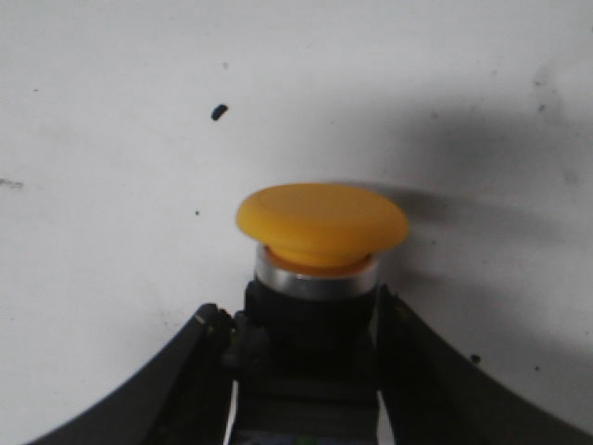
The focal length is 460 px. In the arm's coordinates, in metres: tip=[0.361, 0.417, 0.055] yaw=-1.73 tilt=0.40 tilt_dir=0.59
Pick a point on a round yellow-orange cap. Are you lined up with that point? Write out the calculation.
Round yellow-orange cap: at (311, 224)
Where the gripper would land: (305, 337)
Error right in the image ~ 0.008 m
Error up in the image ~ 0.031 m
Image right, in the arm's axes = (cos(yaw), sin(yaw)) = (cos(-1.73), sin(-1.73)) = (-0.159, -0.987)
Image up, in the arm's axes = (-sin(yaw), cos(yaw)) = (0.987, -0.159)
Move = error right * image right + error up * image up = 0.008 * (-0.159, -0.987) + 0.031 * (0.987, -0.159) = (0.029, -0.013) m
Goal = tip + move = (0.361, 0.417) + (0.029, -0.013) = (0.390, 0.404) m
Distance to move = sqrt(0.029**2 + (-0.013)**2) = 0.032 m
Lined up (within 0.02 m)? 0.032 >= 0.02, so no
